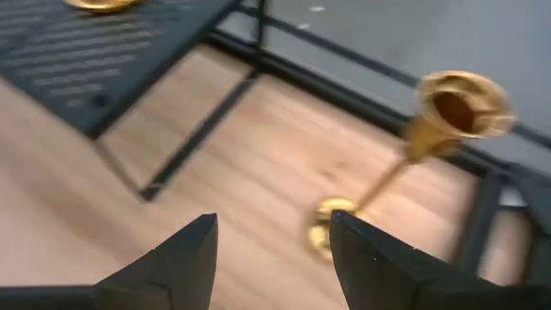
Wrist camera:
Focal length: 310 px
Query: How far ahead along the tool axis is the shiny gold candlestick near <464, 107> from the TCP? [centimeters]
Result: Roughly 3.4 cm
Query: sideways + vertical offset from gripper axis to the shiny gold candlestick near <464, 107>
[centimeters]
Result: Right by 8.1 cm, up by 3.6 cm
